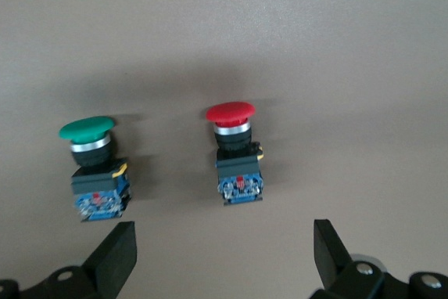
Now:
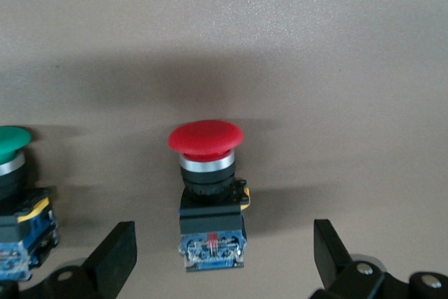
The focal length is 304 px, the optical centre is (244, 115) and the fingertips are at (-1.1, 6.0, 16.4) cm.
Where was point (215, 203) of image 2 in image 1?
[240, 155]
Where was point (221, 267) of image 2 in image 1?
[247, 200]
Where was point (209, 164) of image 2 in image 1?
[233, 129]
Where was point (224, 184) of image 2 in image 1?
[244, 142]
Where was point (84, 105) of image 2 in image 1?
[145, 98]
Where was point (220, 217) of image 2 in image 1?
[244, 165]
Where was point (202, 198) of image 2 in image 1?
[231, 153]
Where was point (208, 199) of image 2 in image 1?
[235, 153]
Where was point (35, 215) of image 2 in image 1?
[121, 173]
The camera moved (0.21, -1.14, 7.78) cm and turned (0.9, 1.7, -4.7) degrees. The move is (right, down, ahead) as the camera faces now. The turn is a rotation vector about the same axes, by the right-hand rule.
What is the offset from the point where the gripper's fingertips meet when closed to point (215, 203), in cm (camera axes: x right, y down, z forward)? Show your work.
Same point in image 1: (240, 155)
Lens distortion: small
With the camera's turn undone = (240, 155) rotated by (-0.9, -1.7, 4.7) degrees = (227, 159)
Parallax in y = 159 - 203 = -44 px
Pixels from centre = 159 - 115 = 44 px
Depth = (focal length * move down - pixels from centre * move ahead) / parallax = (304 * (-1.14) - 44 * 7.78) / (-44) = (-346.56 - 342.32) / (-44) = -688.88 / (-44) = 15.7 cm
Right of the camera = (x - centre x) * depth / focal length = (215 - 244) * 15.7 / 304 = -1.5 cm
Down from the camera = (y - centre y) * depth / focal length = (203 - 115) * 15.7 / 304 = 4.5 cm
From the fingertips = (right, down, depth) - fingertips = (-1.5, 4.5, 15.7) - (-1.1, 6.0, 16.4) = (-0.4, -1.5, -0.7) cm
Between the fingers? maybe
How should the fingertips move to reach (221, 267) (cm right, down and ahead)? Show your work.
Same point in image 1: (247, 200)
Lens distortion: small
With the camera's turn undone = (247, 200) rotated by (-0.9, -1.7, 4.7) degrees = (231, 205)
Parallax in y = 205 - 267 = -62 px
Pixels from centre = 205 - 115 = 90 px
Depth = (focal length * move down - pixels from centre * move ahead) / parallax = (304 * (-1.14) - 90 * 7.78) / (-62) = (-346.56 - 700.2) / (-62) = -1046.76 / (-62) = 16.9 cm
Right of the camera = (x - centre x) * depth / focal length = (221 - 244) * 16.9 / 304 = -1.3 cm
Down from the camera = (y - centre y) * depth / focal length = (267 - 115) * 16.9 / 304 = 8.4 cm
From the fingertips = (right, down, depth) - fingertips = (-1.3, 8.4, 16.9) - (-1.1, 6.0, 16.4) = (-0.2, 2.4, 0.5) cm
Between the fingers? no
